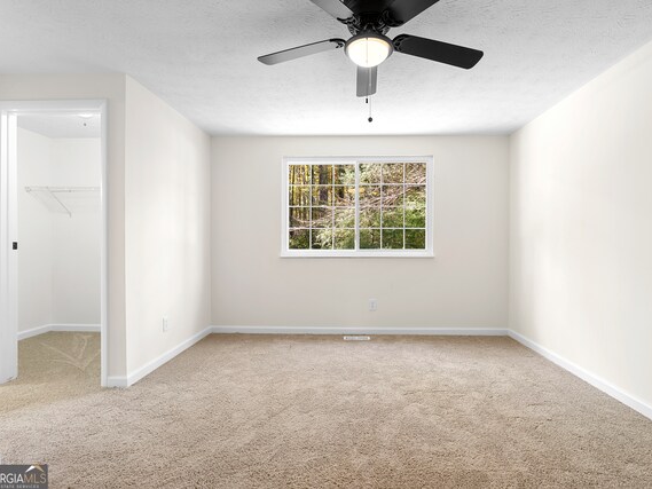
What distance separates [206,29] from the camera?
8.57 ft

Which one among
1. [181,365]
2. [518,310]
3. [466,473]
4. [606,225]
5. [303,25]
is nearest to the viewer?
[466,473]

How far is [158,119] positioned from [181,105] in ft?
0.99

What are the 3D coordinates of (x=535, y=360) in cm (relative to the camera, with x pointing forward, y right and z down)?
(396, 198, 109)

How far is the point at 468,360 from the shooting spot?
157 inches

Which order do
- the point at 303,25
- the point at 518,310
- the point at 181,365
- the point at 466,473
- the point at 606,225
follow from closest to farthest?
1. the point at 466,473
2. the point at 303,25
3. the point at 606,225
4. the point at 181,365
5. the point at 518,310

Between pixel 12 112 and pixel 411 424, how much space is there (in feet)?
12.5

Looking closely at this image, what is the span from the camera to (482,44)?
274 centimetres

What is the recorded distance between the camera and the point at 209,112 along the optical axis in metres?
4.28

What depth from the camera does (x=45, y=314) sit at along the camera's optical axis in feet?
17.7

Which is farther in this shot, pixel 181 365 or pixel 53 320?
pixel 53 320

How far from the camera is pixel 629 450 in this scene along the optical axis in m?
2.21

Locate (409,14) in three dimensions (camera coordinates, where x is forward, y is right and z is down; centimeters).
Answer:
(204, 40, -111)

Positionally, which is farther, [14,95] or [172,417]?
[14,95]

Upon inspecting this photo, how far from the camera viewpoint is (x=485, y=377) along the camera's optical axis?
11.3 feet

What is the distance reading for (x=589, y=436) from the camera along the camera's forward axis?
2371 millimetres

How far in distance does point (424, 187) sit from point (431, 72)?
2131 millimetres

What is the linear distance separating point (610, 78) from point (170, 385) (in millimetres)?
4030

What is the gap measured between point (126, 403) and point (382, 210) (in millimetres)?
3451

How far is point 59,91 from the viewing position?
3.41 m

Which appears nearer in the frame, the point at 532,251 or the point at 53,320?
the point at 532,251

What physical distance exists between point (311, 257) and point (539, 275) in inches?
99.5

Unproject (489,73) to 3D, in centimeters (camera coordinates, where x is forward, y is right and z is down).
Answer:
(321, 125, -130)
